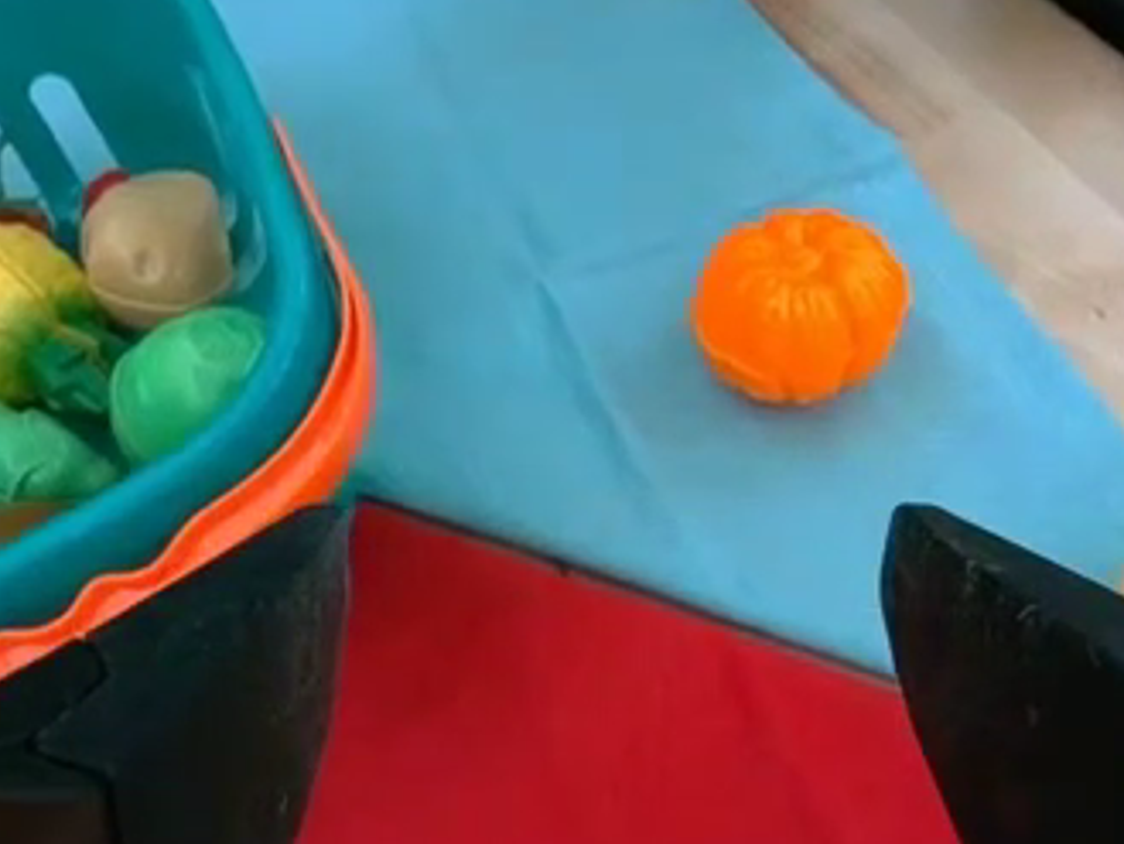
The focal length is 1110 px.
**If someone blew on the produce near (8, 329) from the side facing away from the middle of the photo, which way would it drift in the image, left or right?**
right

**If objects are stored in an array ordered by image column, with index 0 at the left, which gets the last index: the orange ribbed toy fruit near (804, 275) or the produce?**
the orange ribbed toy fruit

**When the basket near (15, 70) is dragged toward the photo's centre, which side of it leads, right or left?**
right

